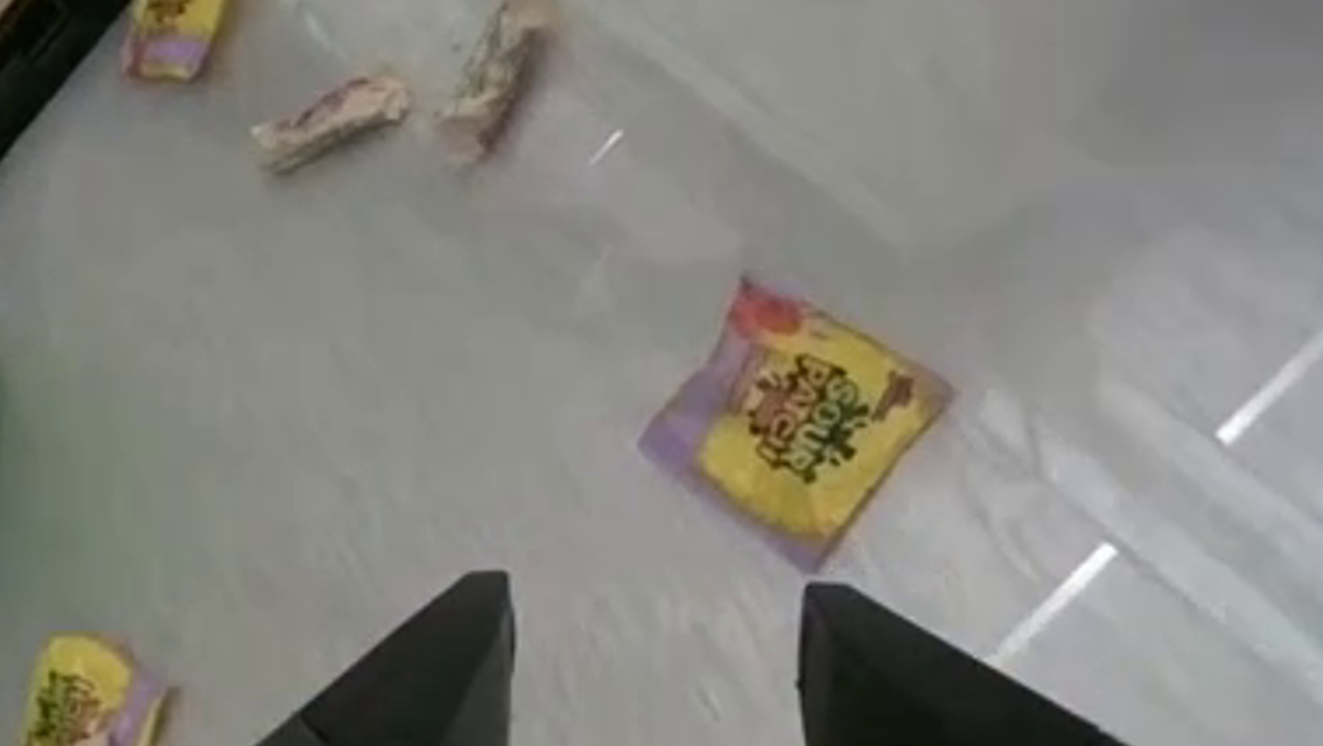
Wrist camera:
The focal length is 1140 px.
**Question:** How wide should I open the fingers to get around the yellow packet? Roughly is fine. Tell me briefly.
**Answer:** It measures about 3 inches.

